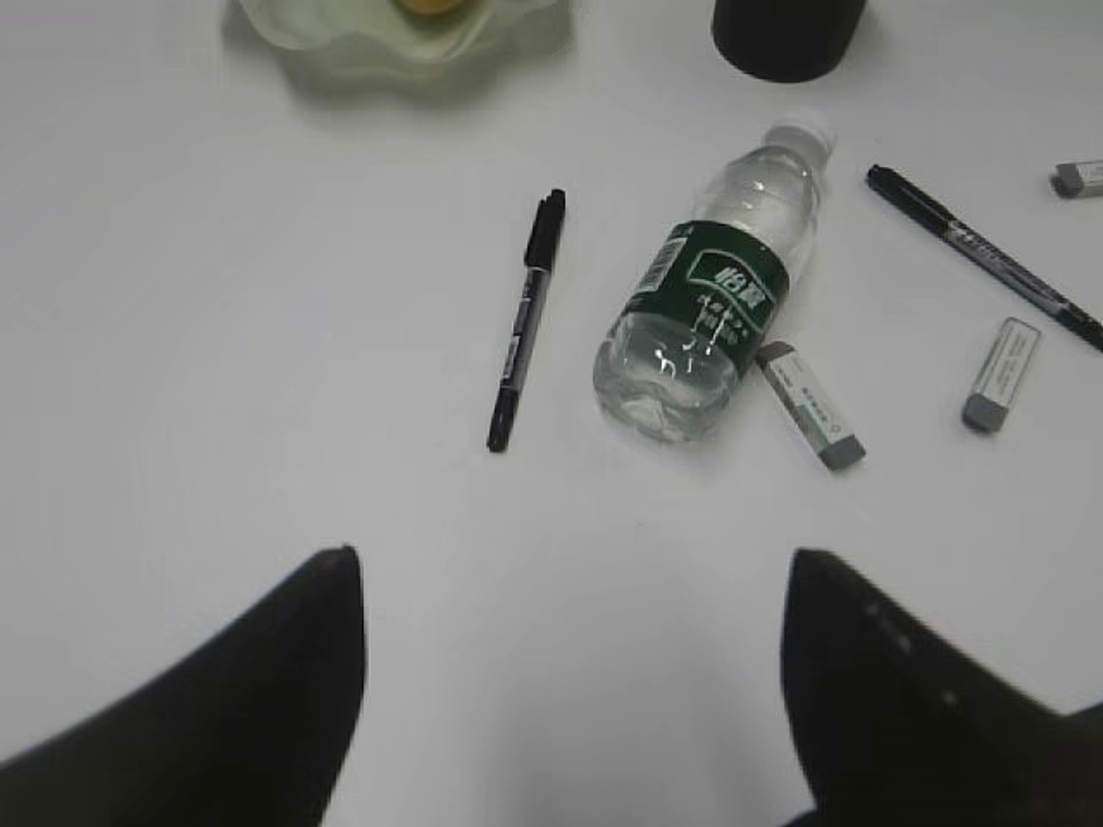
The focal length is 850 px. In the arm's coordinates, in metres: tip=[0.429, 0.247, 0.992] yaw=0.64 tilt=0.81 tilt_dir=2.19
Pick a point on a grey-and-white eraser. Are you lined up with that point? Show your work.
Grey-and-white eraser: pixel (993, 391)
Spot straight below the gripper: (544, 718)
Gap right in the image ~ 0.194 m
Gap up in the image ~ 0.135 m
Image right, in the arm's axes = (cos(yaw), sin(yaw)) = (cos(0.64), sin(0.64)) = (0.802, 0.597)
Image up, in the arm's axes = (-sin(yaw), cos(yaw)) = (-0.597, 0.802)
Move = gap right * image right + gap up * image up = 0.194 * (0.802, 0.597) + 0.135 * (-0.597, 0.802) = (0.075, 0.224) m
Goal = tip + move = (0.429, 0.247) + (0.075, 0.224) = (0.504, 0.471) m
Length of the move = sqrt(0.075**2 + 0.224**2) = 0.236 m
Lined up (within 0.02 m)? 0.236 >= 0.02, so no
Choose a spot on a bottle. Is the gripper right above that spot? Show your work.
Bottle: pixel (676, 354)
Spot straight below the gripper: (544, 718)
Gap right in the image ~ 0.049 m
Gap up in the image ~ 0.131 m
Image right, in the arm's axes = (cos(yaw), sin(yaw)) = (cos(0.64), sin(0.64)) = (0.802, 0.597)
Image up, in the arm's axes = (-sin(yaw), cos(yaw)) = (-0.597, 0.802)
Move = gap right * image right + gap up * image up = 0.049 * (0.802, 0.597) + 0.131 * (-0.597, 0.802) = (-0.039, 0.134) m
Goal = tip + move = (0.429, 0.247) + (-0.039, 0.134) = (0.390, 0.381) m
Length of the move = sqrt((-0.039)**2 + 0.134**2) = 0.140 m
Lined up (within 0.02 m)? 0.140 >= 0.02, so no
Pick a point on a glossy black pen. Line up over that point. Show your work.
Glossy black pen: pixel (554, 207)
Spot straight below the gripper: (544, 718)
Gap right in the image ~ 0.001 m
Gap up in the image ~ 0.232 m
Image right, in the arm's axes = (cos(yaw), sin(yaw)) = (cos(0.64), sin(0.64)) = (0.802, 0.597)
Image up, in the arm's axes = (-sin(yaw), cos(yaw)) = (-0.597, 0.802)
Move = gap right * image right + gap up * image up = 0.001 * (0.802, 0.597) + 0.232 * (-0.597, 0.802) = (-0.138, 0.187) m
Goal = tip + move = (0.429, 0.247) + (-0.138, 0.187) = (0.291, 0.434) m
Length of the move = sqrt((-0.138)**2 + 0.187**2) = 0.232 m
Lined up already (within 0.02 m)? 0.232 >= 0.02, so no
